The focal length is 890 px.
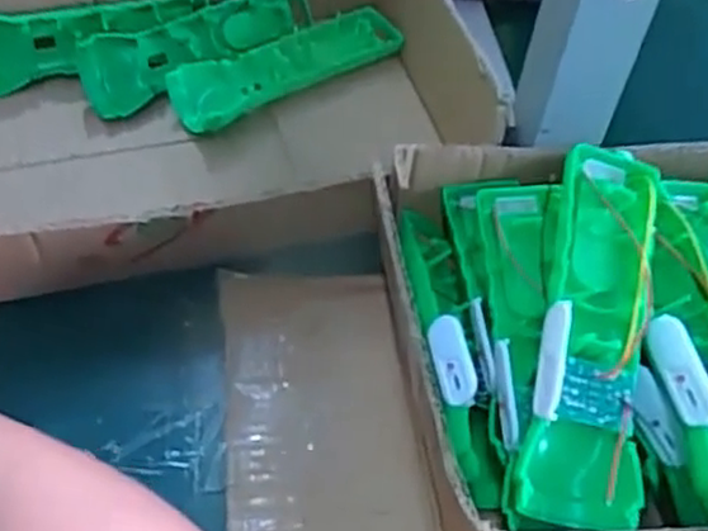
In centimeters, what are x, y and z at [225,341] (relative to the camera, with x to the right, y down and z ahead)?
(-7.1, 4.2, 48.6)

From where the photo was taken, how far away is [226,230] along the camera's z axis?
0.476 metres

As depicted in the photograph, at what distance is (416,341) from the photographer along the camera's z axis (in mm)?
403

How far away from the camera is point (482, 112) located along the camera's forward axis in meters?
0.682

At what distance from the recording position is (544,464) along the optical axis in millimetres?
384

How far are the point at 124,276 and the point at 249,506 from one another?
0.151 meters

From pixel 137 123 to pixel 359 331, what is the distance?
21.2 cm

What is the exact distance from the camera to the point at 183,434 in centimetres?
45.4

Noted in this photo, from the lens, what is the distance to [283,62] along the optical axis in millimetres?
596

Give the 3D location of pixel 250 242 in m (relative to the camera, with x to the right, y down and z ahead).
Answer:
(-0.058, -0.012, 0.496)

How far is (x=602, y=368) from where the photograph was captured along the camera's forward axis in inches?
14.56

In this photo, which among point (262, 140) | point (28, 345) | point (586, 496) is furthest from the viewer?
point (262, 140)

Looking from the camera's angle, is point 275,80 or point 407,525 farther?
point 275,80

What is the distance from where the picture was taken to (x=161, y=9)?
600 mm

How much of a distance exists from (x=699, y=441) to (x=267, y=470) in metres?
0.200

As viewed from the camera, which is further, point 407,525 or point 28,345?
point 28,345

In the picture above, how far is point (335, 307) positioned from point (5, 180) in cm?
23.0

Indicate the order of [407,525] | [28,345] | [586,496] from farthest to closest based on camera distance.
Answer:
[28,345] > [407,525] > [586,496]

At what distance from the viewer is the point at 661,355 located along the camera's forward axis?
0.387 meters

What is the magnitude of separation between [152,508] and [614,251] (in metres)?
0.223

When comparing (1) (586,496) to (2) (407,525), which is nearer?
(1) (586,496)

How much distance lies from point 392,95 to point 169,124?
153mm

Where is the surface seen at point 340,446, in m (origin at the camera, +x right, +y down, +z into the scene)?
(-0.007, 0.094, 0.454)
